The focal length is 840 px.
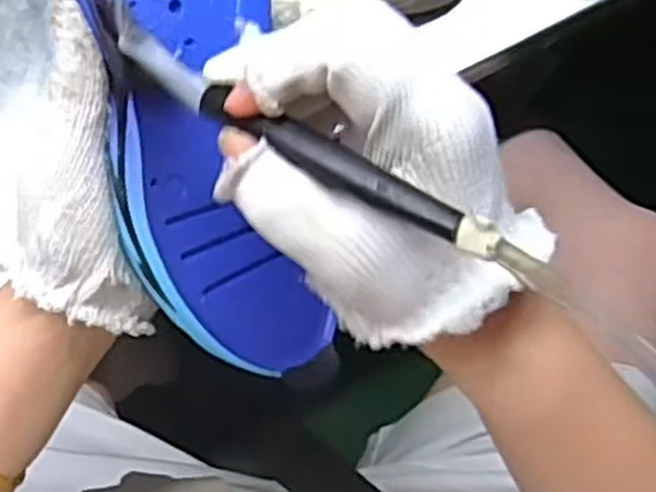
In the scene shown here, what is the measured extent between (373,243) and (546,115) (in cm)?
121.8

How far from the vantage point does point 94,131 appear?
0.310 m

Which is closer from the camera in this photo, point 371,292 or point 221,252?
point 371,292

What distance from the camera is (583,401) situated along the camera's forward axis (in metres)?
0.300

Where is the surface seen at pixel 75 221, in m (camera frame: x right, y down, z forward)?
(-0.096, -0.009, 0.311)

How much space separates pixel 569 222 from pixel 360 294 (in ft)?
1.297

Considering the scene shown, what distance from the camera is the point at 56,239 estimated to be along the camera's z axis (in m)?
0.310

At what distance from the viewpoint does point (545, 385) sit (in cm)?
29.8

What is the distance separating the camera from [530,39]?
566mm

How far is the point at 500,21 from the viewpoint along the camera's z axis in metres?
0.560

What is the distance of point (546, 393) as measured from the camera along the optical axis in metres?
0.299

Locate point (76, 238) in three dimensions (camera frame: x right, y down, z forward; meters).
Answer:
(-0.096, -0.003, 0.312)

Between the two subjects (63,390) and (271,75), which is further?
(63,390)

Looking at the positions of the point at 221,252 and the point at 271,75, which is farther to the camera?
the point at 221,252

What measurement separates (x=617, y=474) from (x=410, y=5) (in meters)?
0.313

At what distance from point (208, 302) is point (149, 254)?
0.037 metres

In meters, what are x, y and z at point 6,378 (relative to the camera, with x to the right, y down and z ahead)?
(-0.127, 0.052, 0.324)

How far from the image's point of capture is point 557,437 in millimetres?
310

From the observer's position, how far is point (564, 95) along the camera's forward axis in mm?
1397

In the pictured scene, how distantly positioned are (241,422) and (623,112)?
32.10 inches
